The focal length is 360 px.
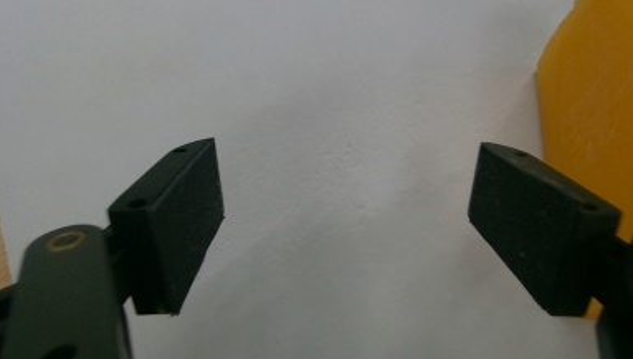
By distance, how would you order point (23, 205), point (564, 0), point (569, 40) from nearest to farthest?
point (569, 40)
point (23, 205)
point (564, 0)

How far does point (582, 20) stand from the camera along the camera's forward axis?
0.119m

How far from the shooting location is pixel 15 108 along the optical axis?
0.563ft

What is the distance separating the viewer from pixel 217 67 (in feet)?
0.572

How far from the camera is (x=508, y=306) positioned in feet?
0.388

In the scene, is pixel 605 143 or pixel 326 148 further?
pixel 326 148

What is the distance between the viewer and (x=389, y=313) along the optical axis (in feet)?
0.395

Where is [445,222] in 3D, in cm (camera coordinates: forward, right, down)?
(13.2, 4.8, 1.6)

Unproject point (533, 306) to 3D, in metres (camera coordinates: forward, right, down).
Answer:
(0.118, 0.072, 0.042)

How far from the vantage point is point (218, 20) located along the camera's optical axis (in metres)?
0.189

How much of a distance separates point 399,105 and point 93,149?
13.6 centimetres

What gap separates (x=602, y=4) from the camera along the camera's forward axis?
0.355 ft

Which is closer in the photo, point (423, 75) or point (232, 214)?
point (232, 214)

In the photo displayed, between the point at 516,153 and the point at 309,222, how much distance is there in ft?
0.244

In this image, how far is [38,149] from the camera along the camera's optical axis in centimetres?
16.0

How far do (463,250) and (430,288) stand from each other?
1.9 centimetres

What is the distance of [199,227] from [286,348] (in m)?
0.056

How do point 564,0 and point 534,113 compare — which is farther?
point 564,0

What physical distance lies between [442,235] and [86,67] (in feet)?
0.611

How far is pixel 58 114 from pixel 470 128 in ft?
0.612

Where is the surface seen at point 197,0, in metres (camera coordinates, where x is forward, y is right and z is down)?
(0.197, -0.066, -0.099)

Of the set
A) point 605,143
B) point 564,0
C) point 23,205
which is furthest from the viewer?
point 564,0

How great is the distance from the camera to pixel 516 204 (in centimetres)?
8.4
